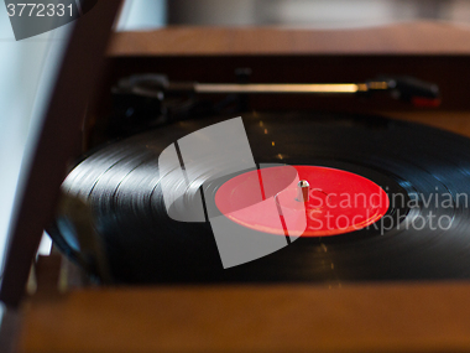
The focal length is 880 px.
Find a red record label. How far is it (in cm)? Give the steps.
Pixel: (301, 204)
Opposite edges: (215, 198), (388, 203)
Size in pixels = sqrt((388 - 215)^2 + (203 - 198)^2) = 173 px
True size ≈ 10.4 cm
Depth = focal length * true size / size in pixels = 880 * 10.4 / 173 = 52.9 cm
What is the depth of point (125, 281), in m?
0.432
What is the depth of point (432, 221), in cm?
49.2
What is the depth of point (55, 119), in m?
0.391
